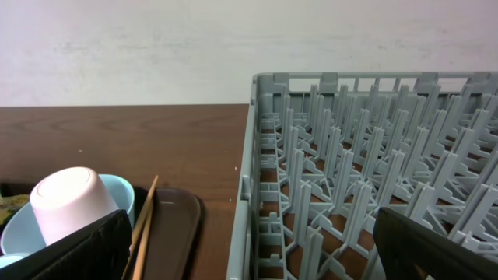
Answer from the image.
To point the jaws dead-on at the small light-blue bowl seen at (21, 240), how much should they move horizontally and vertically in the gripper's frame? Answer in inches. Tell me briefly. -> The gripper should go 9.0 in left and 5.0 in down.
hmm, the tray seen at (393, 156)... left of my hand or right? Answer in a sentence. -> Relative to my fingers, the tray seen at (393, 156) is on my right.
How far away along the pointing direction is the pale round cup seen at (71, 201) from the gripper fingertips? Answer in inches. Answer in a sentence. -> In the gripper's forward direction, the gap from the tips to the pale round cup seen at (71, 201) measures 4.3 in.
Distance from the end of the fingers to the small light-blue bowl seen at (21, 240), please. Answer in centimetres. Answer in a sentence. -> The distance separating the small light-blue bowl seen at (21, 240) from the fingertips is 28.4 cm.
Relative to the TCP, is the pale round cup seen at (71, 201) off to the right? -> No.
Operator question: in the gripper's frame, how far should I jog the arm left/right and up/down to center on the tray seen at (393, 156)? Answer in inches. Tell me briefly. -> The gripper should go 6.1 in right and 2.3 in down.
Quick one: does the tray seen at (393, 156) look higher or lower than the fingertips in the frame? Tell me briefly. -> In the frame, the tray seen at (393, 156) appears higher than the fingertips.
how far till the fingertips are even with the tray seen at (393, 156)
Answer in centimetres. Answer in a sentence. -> Along where the gripper points, the separation between its tips and the tray seen at (393, 156) is 16.5 cm.
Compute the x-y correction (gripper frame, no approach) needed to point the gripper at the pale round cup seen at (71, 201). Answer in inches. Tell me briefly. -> Move the gripper 6.2 in left and 2.9 in down.
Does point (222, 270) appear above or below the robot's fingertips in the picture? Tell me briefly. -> In the picture, point (222, 270) is below the robot's fingertips.
